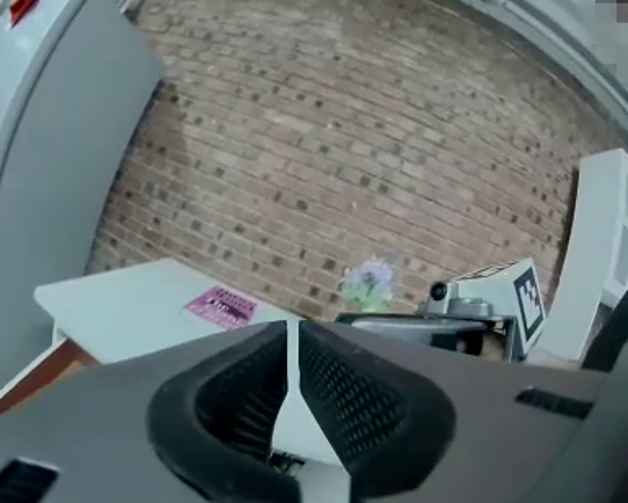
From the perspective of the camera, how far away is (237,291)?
1005mm

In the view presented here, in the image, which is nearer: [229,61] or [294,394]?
[294,394]

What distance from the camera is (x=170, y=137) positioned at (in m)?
0.916

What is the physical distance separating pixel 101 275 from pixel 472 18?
2.085 metres

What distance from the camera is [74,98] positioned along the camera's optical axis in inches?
18.96

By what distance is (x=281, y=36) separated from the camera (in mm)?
878

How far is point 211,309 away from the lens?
2.244ft

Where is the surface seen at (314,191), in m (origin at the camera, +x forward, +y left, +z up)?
(0.979, -0.002, 0.241)

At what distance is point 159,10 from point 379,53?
1.263m

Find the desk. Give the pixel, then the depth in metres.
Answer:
(119, 307), 0.507 metres

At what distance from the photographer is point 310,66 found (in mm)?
906

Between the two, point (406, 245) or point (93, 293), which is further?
point (406, 245)

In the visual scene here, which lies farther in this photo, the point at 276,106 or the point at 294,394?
the point at 276,106

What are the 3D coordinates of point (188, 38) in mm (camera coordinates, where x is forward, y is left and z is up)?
(849, 625, 1049)

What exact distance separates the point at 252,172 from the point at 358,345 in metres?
0.975

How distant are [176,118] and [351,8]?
3.412ft

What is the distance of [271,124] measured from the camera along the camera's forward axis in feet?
3.067

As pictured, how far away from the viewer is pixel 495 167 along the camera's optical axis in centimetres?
100.6
